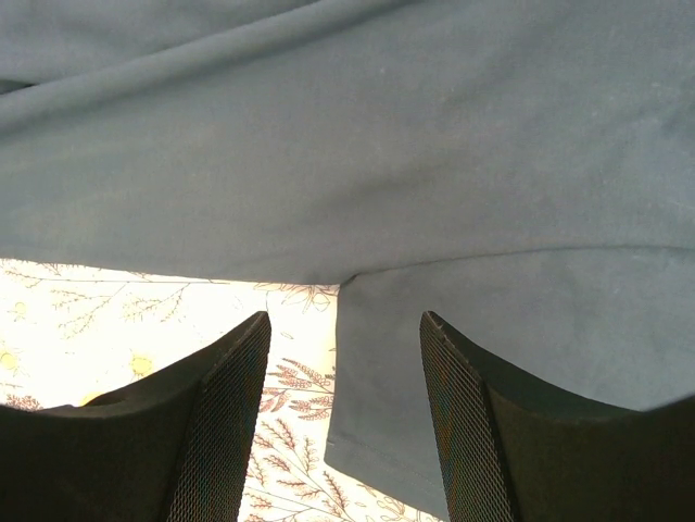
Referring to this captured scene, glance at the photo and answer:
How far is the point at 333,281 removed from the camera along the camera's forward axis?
21.6 centimetres

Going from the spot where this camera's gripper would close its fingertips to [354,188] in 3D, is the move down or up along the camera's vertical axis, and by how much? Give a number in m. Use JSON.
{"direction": "up", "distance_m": 0.056}

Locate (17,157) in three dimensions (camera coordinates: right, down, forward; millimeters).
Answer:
(-190, -63, 243)

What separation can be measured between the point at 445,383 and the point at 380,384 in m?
0.12

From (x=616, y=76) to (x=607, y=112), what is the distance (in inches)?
0.55

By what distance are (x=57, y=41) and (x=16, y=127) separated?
2.15 inches

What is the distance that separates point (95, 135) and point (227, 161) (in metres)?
0.08

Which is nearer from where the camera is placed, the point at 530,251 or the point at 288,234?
the point at 530,251

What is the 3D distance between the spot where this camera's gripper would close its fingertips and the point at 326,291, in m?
0.07

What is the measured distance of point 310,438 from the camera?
0.782ft

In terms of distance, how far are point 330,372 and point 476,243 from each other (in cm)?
10.1

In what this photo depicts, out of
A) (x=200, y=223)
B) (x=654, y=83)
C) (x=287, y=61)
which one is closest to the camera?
(x=654, y=83)

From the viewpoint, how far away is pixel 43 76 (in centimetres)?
23.0

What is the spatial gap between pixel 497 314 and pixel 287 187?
0.12 metres

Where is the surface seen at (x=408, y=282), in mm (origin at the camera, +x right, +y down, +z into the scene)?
(30, 8, 208)

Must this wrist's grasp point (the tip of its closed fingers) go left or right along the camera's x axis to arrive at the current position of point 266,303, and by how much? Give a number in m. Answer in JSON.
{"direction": "left", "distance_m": 0.042}

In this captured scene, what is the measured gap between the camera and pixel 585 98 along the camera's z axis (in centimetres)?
17.5

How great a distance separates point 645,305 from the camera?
0.19 metres

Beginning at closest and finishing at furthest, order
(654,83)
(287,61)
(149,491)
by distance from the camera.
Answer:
(149,491) < (654,83) < (287,61)

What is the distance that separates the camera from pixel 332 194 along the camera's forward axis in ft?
0.68

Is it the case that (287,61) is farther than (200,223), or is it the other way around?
(200,223)

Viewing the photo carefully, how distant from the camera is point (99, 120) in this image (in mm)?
227

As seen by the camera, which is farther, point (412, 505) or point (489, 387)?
point (412, 505)

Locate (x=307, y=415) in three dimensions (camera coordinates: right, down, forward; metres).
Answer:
(-0.022, 0.083, 0.236)

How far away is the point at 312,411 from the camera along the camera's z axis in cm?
23.5

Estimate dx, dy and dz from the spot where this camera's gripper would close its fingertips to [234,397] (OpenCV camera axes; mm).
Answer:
(-26, 13, -46)

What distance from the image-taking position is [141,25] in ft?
0.69
